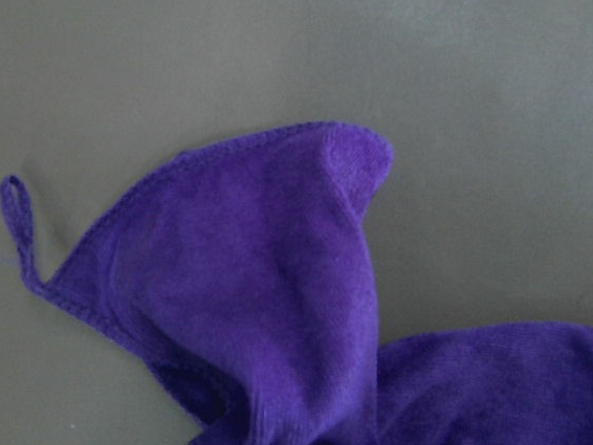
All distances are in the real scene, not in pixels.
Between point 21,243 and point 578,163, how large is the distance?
0.221 meters

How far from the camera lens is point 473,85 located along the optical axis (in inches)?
7.46

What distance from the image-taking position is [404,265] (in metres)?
0.192

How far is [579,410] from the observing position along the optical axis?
18.0 centimetres

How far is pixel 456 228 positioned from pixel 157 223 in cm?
11.4

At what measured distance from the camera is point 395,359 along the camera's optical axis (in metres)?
0.178

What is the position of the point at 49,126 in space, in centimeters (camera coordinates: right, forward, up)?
(-9.9, 19.4, 3.9)

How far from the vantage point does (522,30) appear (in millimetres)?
189

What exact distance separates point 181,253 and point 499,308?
12.5 cm

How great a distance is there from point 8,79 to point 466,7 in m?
0.184

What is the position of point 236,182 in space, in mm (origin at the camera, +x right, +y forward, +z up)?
(-21, 171, 14)

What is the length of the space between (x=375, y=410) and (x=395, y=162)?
0.092m

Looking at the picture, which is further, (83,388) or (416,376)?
(83,388)

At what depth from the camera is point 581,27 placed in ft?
0.618

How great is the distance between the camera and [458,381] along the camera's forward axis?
17.6 cm

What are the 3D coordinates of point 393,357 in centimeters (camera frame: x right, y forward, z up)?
(3.6, 17.8, -5.0)

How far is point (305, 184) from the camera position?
0.502 feet

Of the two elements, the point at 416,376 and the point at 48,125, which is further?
the point at 48,125

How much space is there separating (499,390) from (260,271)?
10.3cm

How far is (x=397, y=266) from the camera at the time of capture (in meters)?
0.192
